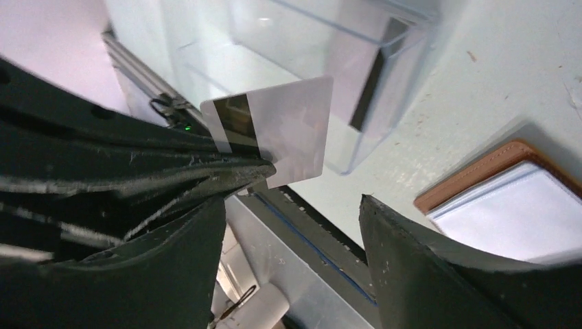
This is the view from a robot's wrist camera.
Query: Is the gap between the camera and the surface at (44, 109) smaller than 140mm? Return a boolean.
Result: True
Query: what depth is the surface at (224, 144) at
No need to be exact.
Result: It's 143mm away.
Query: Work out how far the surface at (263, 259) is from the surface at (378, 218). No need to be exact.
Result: I get 549mm.
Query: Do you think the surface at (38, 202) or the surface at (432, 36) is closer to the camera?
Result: The surface at (38, 202) is in front.
